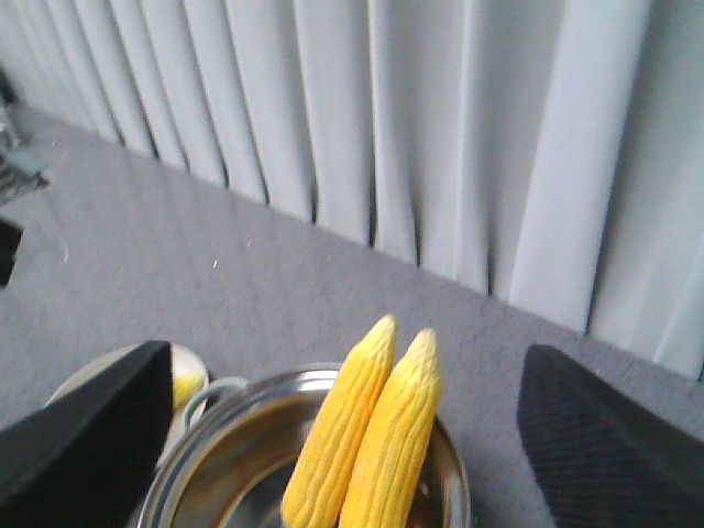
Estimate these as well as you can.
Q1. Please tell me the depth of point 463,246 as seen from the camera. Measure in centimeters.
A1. 72.2 cm

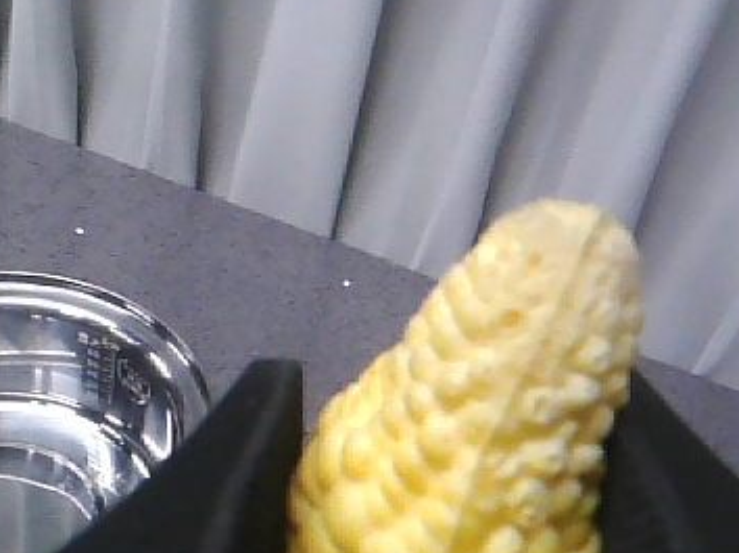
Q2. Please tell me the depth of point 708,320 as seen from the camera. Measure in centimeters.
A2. 86.1 cm

